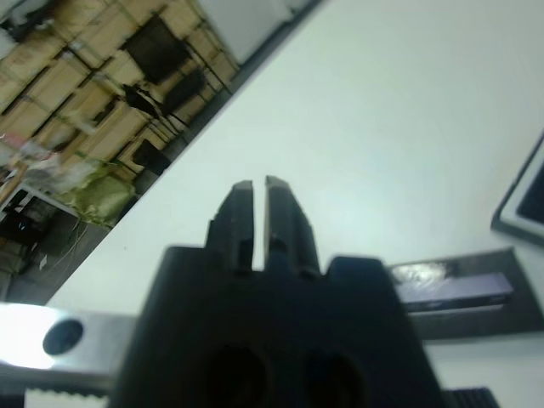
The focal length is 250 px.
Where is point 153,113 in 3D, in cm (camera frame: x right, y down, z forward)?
(-108.0, -94.1, 255.7)

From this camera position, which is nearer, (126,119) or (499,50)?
(499,50)

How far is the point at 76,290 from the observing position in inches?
20.38

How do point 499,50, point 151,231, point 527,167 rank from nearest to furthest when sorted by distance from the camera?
point 527,167
point 499,50
point 151,231

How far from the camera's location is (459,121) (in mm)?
257

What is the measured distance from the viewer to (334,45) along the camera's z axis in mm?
475

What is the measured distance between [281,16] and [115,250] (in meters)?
3.21

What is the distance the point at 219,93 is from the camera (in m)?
2.85

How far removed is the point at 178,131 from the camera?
2.83 meters

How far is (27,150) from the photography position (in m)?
2.48

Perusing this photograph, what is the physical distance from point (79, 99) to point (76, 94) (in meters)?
0.05

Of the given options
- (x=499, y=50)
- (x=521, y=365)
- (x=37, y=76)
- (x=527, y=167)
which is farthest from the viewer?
(x=37, y=76)

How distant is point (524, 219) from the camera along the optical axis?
16.5 cm

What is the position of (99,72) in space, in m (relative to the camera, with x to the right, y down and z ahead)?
(-1.641, -1.370, 2.559)

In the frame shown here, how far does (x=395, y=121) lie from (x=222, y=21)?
3057mm

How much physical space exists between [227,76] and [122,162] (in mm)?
1568

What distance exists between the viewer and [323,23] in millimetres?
549

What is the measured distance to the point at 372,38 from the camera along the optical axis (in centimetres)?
42.0

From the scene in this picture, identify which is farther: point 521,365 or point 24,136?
point 24,136

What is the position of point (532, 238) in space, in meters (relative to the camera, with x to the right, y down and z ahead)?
(0.186, 0.022, 0.164)

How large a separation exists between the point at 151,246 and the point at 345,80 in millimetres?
430

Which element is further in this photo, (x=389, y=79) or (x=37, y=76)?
(x=37, y=76)

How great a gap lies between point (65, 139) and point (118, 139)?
588 mm
